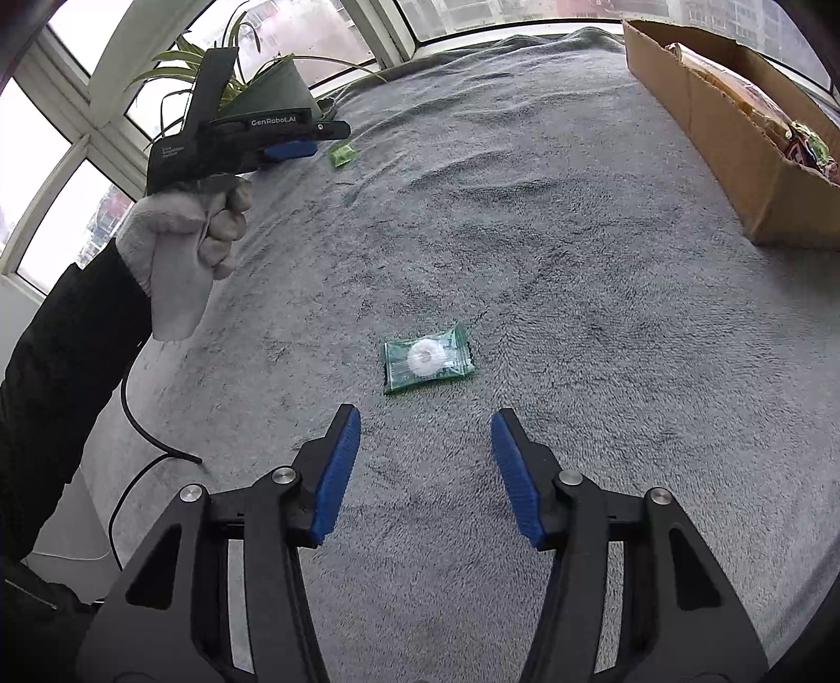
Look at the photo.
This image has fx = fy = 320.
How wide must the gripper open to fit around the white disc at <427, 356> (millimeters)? Roughly 18 millimeters.
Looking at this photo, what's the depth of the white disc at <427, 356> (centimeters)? Roughly 14.9 centimeters.
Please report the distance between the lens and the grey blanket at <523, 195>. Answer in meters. Roughly 0.171 meters.
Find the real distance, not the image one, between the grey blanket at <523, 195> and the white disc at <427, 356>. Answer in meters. Roughly 0.110 meters.
